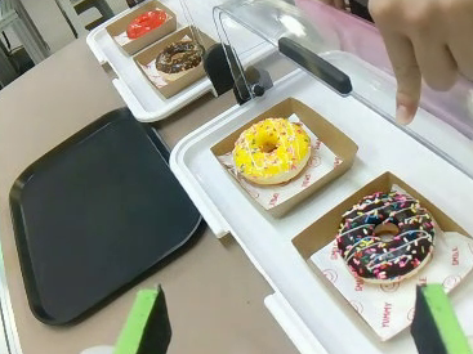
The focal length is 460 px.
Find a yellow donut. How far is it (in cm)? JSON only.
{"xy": [273, 149], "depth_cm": 57.2}
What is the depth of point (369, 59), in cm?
37.2
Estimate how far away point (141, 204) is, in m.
0.60
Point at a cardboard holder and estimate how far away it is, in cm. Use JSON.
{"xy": [342, 146], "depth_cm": 53.8}
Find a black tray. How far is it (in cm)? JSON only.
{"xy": [101, 210], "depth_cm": 61.1}
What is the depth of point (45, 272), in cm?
55.8
